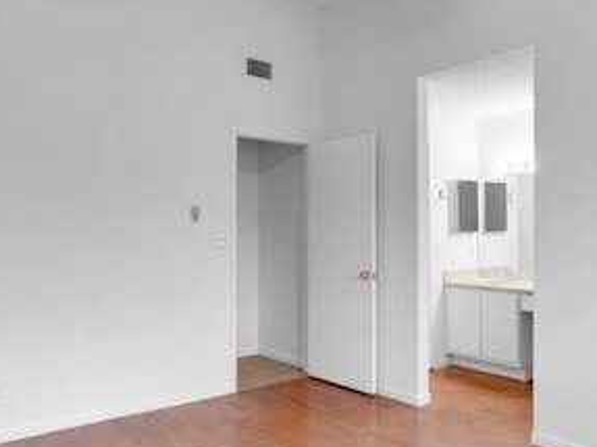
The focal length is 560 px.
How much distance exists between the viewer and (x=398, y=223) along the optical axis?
13.9 ft

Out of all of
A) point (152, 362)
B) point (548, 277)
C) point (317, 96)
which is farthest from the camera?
point (317, 96)

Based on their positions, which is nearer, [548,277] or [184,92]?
[548,277]

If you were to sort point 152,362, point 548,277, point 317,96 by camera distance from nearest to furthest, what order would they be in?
1. point 548,277
2. point 152,362
3. point 317,96

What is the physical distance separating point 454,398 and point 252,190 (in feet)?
9.03

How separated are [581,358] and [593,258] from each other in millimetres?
575

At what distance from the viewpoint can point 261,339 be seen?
5.64m

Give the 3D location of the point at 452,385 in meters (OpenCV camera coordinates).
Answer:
(1.30, 1.36, 4.61)

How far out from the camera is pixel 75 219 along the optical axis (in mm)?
3645

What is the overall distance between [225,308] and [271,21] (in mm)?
2314

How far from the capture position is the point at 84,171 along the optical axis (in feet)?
12.1

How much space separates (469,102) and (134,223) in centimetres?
309

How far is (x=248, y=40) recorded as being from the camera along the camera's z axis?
14.6 ft

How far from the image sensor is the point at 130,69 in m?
3.88

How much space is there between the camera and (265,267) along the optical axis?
5.61 meters

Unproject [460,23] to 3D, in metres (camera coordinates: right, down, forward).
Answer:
(1.11, -1.35, 3.80)

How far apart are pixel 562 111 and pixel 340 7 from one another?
222 cm

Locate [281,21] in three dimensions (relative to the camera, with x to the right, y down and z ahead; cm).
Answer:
(-12, -164, 464)

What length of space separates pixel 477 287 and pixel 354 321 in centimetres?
130

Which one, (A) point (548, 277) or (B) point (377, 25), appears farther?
(B) point (377, 25)

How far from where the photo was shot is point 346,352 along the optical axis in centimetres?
446

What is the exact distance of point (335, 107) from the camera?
4713 mm
